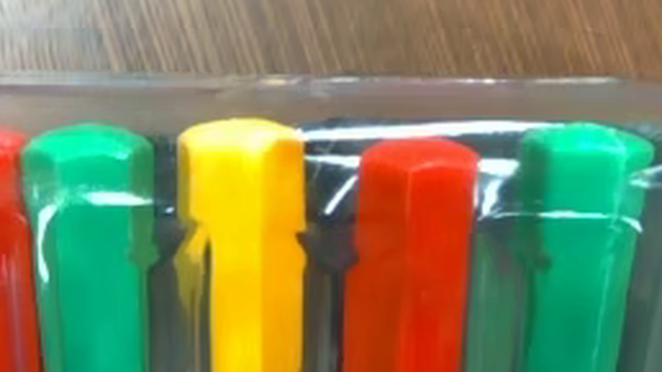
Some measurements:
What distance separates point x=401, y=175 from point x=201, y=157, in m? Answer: About 0.018 metres.
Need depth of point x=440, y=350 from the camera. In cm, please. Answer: About 8.0 centimetres.
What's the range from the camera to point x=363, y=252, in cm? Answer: 7.9 centimetres.
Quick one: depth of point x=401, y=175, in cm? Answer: Somewhere near 7.6 centimetres.
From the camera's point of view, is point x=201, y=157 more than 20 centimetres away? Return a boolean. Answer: false
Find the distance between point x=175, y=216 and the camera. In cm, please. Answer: About 7.7 centimetres.
